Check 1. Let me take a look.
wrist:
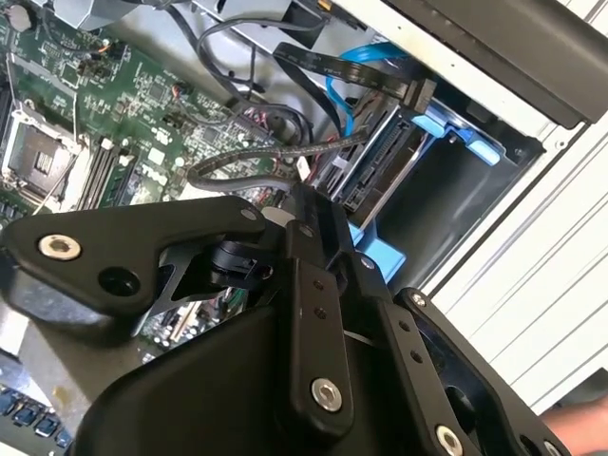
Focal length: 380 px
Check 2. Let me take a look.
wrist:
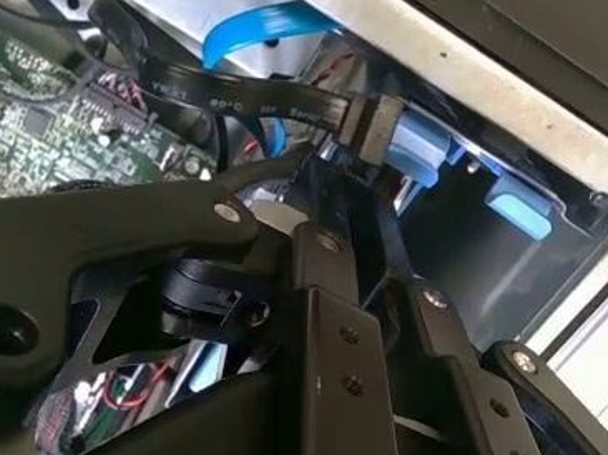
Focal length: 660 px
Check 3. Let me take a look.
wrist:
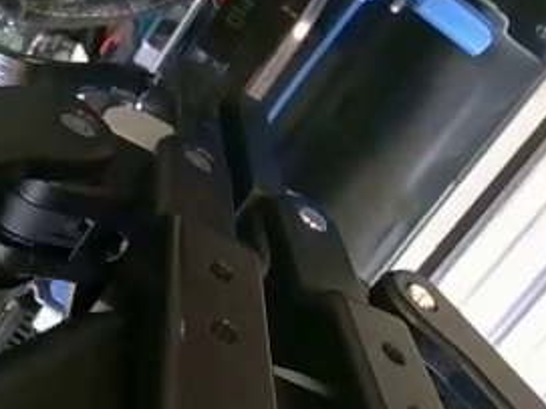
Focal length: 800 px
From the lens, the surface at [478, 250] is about 35.7 cm away.
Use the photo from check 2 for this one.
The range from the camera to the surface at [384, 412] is 8.3 cm.
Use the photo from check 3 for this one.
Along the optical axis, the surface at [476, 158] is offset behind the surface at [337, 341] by 7.8 cm.
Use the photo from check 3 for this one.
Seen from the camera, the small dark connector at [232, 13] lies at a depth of 17.0 cm.
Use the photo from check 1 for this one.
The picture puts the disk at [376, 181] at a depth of 20.4 cm.
